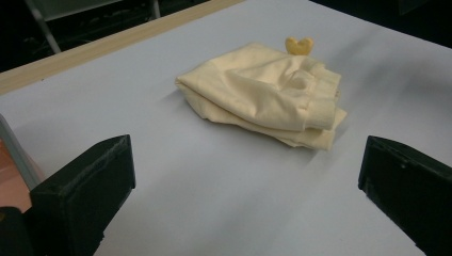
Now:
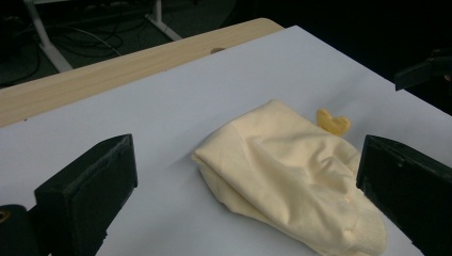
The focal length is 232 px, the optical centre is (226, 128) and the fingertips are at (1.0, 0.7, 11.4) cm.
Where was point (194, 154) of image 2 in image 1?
[177, 80]
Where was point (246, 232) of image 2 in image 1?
[227, 138]
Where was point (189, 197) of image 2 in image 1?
[177, 119]
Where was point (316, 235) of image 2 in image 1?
[277, 119]
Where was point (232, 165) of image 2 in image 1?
[207, 83]
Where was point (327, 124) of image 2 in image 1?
[294, 48]
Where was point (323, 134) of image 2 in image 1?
[290, 56]
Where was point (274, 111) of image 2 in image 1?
[249, 49]
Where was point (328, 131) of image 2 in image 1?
[296, 54]
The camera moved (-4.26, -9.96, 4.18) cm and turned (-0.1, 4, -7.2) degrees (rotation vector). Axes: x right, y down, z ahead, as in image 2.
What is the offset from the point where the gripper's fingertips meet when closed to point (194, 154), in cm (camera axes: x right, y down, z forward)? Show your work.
Match in image 1: (177, 80)
Lens distortion: small
Without the rotation = (177, 80) rotated by (0.1, -4, 7.2) degrees = (166, 72)
Shift in y = 72 - 154 = -82 px
Pixels from centre = 72 - 128 = -56 px
Depth = (focal length * move down - pixels from centre * move ahead) / shift = (232 * (-9.96) - (-56) * 4.18) / (-82) = (-2310.72 - (-234.08)) / (-82) = -2076.64 / (-82) = 25.3 cm
Right of the camera = (x - centre x) * depth / focal length = (194 - 226) * 25.3 / 232 = -3.5 cm
Down from the camera = (y - centre y) * depth / focal length = (154 - 128) * 25.3 / 232 = 2.8 cm
From the fingertips = (right, down, depth) - fingertips = (-3.5, 2.8, 25.3) - (1.0, 0.7, 11.4) = (-4.5, 2.1, 13.9) cm
Is that point where the fingertips would close? no
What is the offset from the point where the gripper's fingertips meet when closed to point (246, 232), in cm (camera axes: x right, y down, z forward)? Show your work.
Match in image 1: (227, 138)
Lens distortion: small
Without the rotation = (227, 138) rotated by (0.1, -4, 7.2) degrees = (210, 137)
Shift in y = 137 - 232 = -95 px
Pixels from centre = 137 - 128 = 9 px
Depth = (focal length * move down - pixels from centre * move ahead) / shift = (232 * (-9.96) - 9 * 4.18) / (-95) = (-2310.72 - 37.62) / (-95) = -2348.34 / (-95) = 24.7 cm
Right of the camera = (x - centre x) * depth / focal length = (246 - 226) * 24.7 / 232 = 2.1 cm
Down from the camera = (y - centre y) * depth / focal length = (232 - 128) * 24.7 / 232 = 11.1 cm
From the fingertips = (right, down, depth) - fingertips = (2.1, 11.1, 24.7) - (1.0, 0.7, 11.4) = (1.1, 10.4, 13.3) cm
Is that point where the fingertips would close? no
